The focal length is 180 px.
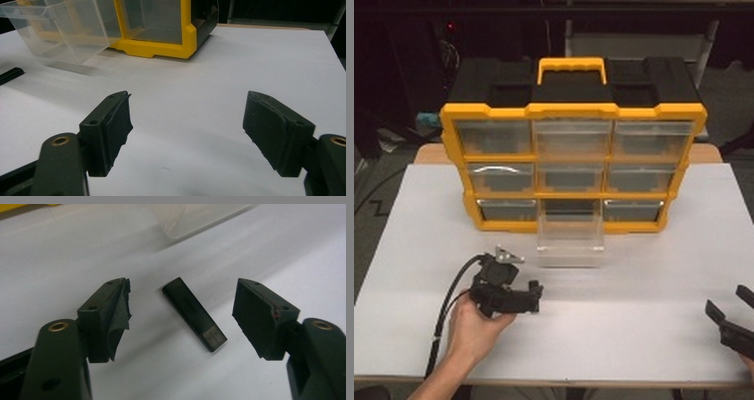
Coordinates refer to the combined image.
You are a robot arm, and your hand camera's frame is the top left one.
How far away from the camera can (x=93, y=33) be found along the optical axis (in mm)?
261

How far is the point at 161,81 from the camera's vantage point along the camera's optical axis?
0.808ft

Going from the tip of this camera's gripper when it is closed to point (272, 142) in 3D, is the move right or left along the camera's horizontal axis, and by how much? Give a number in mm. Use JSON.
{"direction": "right", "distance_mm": 36}

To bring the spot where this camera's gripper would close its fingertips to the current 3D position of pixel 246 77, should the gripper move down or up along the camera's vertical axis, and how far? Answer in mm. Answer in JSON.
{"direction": "up", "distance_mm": 35}

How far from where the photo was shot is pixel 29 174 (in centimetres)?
5.9

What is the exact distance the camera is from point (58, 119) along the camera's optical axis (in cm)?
19.7

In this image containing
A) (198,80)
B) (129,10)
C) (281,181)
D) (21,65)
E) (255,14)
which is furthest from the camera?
(255,14)

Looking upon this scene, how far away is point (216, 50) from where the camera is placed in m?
0.311

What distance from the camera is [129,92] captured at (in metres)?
0.230

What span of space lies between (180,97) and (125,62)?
13.4 centimetres

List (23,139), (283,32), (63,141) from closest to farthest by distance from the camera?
(63,141) → (23,139) → (283,32)

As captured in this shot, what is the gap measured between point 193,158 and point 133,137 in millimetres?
60

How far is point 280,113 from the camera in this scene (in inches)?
2.99

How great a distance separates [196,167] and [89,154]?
9.5 centimetres

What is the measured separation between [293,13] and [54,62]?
1493 millimetres

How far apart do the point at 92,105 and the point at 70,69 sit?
11.9cm

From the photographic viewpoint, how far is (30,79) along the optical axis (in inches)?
10.74

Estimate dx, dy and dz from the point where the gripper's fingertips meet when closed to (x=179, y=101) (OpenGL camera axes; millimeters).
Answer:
(-1, 3, -98)

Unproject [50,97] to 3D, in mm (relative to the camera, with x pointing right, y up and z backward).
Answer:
(-162, 0, -232)

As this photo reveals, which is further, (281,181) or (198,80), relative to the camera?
(198,80)

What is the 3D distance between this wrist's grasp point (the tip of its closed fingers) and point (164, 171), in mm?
61

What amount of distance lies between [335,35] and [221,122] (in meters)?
1.563

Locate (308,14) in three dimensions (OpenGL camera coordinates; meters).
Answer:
(0.931, 0.571, -1.203)

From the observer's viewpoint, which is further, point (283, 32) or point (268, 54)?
point (283, 32)

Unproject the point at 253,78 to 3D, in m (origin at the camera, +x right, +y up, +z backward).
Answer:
(0.108, 0.025, -0.236)

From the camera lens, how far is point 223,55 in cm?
29.4

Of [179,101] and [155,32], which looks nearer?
[179,101]
